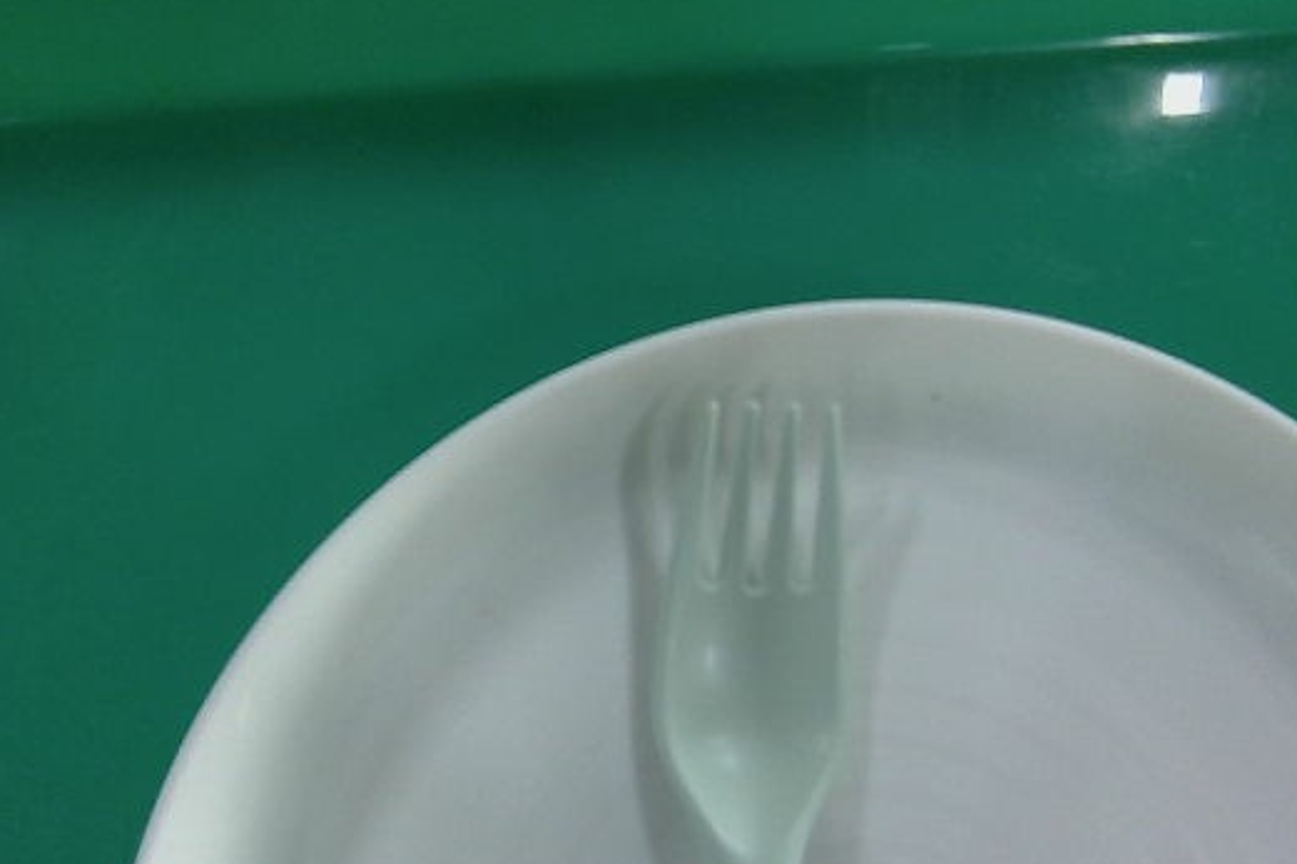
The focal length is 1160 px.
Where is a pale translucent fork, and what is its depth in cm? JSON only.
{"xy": [748, 705], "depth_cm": 15.2}
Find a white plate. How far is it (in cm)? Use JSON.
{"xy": [1131, 850], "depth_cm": 15.4}
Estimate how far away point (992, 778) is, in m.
0.154
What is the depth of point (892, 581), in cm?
15.4
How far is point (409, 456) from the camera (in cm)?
16.1
